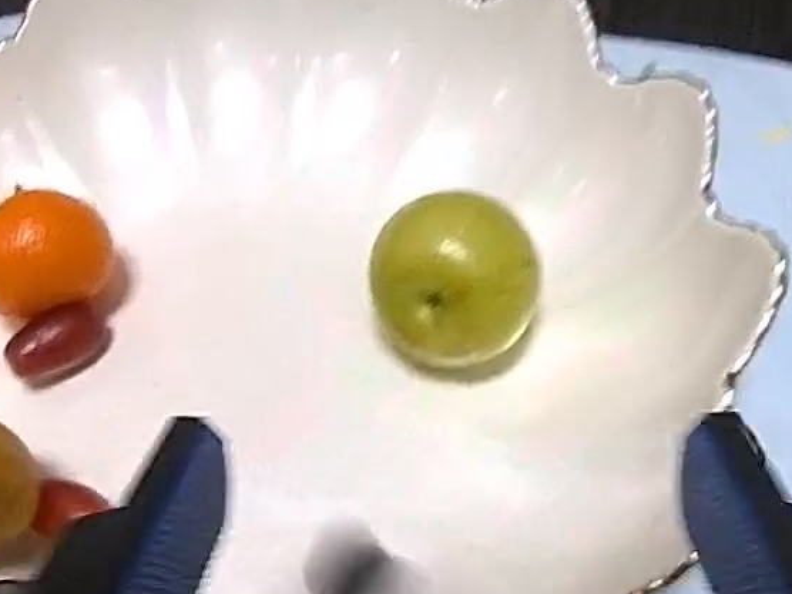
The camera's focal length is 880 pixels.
Not the length, the width: how wide is the green fruit at (450,268)? approximately 0.045 metres
Estimate the real-world distance between the green fruit at (450,268) and the tangerine at (39,248). approximately 0.119 metres
